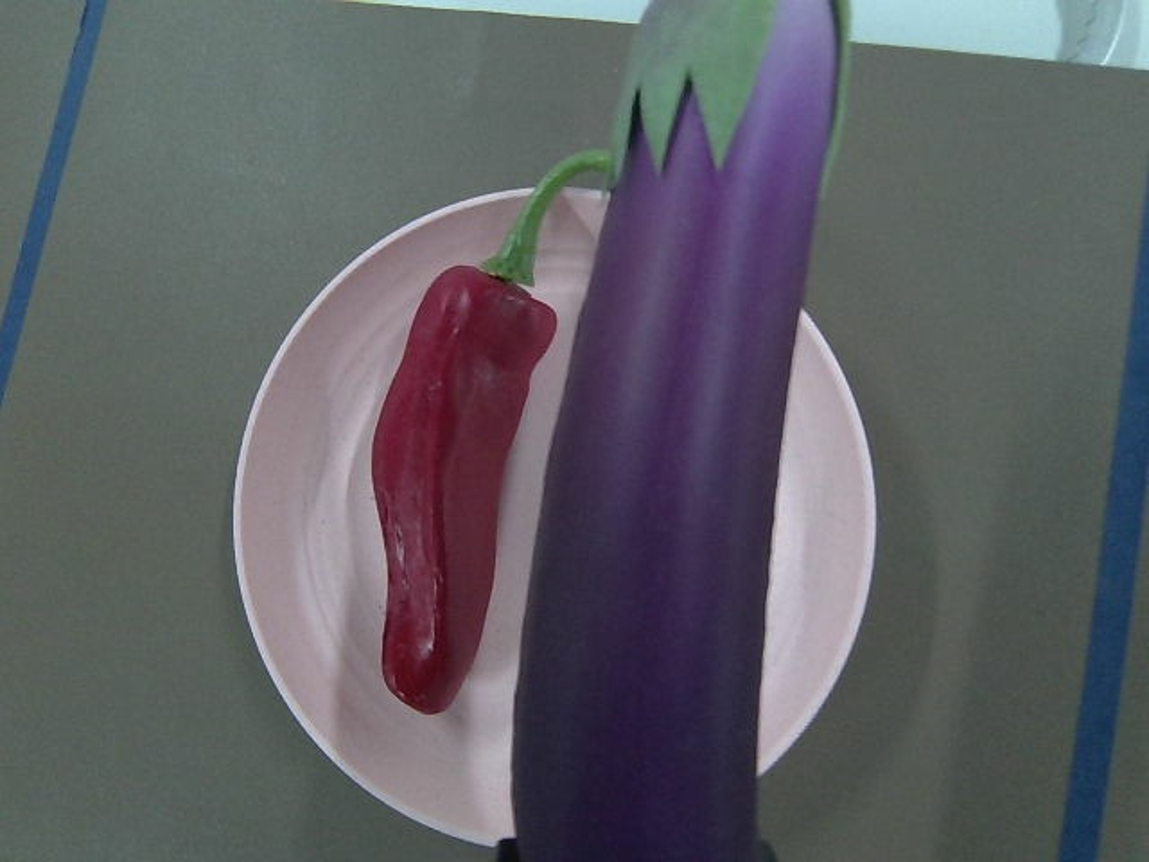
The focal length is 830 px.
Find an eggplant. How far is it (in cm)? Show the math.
Location: (643, 627)
Opposite edges: (558, 418), (779, 442)
Span in the image = √((779 - 558)² + (442 - 418)²) = 222 px
True span ≈ 3.6 cm
Distance from the camera = focal length × true span / span in the image = 830 × 3.6 / 222 = 13.5 cm
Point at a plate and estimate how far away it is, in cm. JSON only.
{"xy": [309, 546], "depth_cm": 28.6}
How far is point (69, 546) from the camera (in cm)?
31.6
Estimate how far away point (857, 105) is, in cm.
27.8
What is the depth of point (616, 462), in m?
0.125
